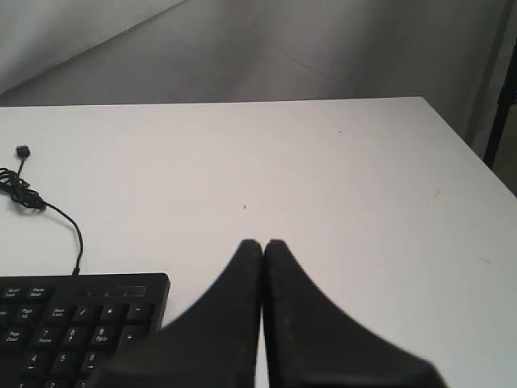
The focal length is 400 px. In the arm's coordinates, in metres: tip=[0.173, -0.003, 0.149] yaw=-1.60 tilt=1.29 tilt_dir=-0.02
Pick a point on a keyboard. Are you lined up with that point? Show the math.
Keyboard: at (63, 323)
Going straight down, the gripper lands: below the picture
Error right in the picture ~ -0.140 m
Error up in the picture ~ 0.090 m
Picture right, in the arm's axes = (cos(yaw), sin(yaw)) = (cos(-1.60), sin(-1.60)) = (-0.029, -1.000)
Picture up, in the arm's axes = (-sin(yaw), cos(yaw)) = (1.000, -0.029)
Move = error right * picture right + error up * picture up = -0.140 * (-0.029, -1.000) + 0.090 * (1.000, -0.029) = (0.094, 0.137) m
Goal = tip + move = (0.173, -0.003) + (0.094, 0.137) = (0.267, 0.134) m
Distance to move = sqrt(0.094**2 + 0.137**2) = 0.166 m
Lined up (within 0.02 m)? 0.166 >= 0.02, so no
